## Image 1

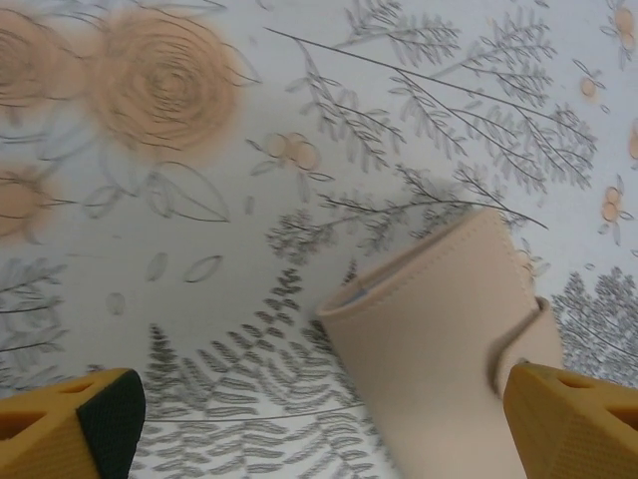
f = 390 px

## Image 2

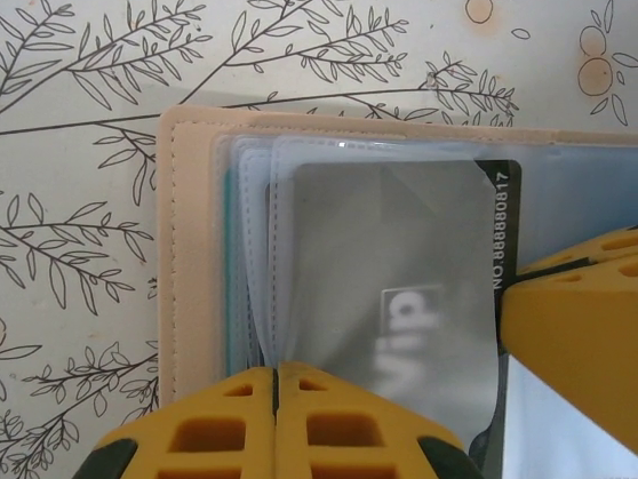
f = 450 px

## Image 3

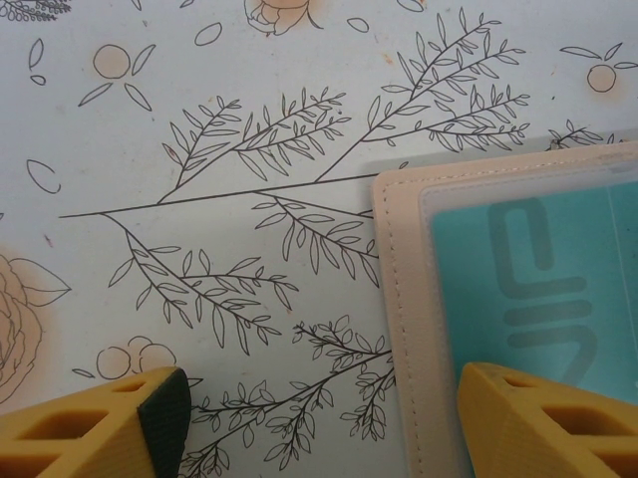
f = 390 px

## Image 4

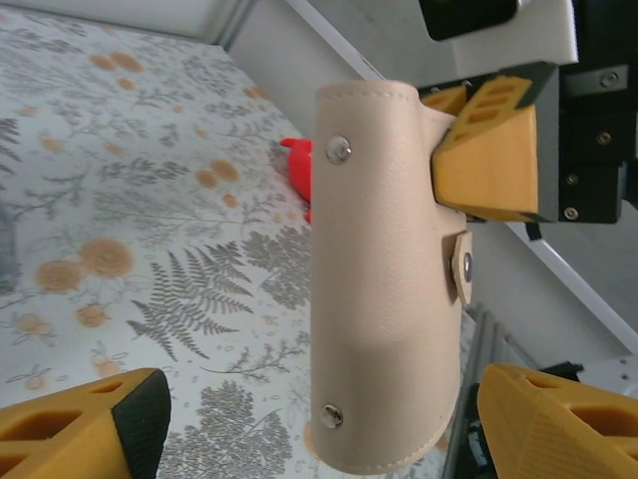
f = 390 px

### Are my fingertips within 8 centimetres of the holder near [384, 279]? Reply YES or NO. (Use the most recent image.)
YES

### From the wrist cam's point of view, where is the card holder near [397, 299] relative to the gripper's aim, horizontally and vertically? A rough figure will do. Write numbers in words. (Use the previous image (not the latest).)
Two centimetres to the right / one centimetre up

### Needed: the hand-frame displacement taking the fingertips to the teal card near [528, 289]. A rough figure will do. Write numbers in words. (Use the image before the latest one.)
Five centimetres to the right / two centimetres up / one centimetre forward

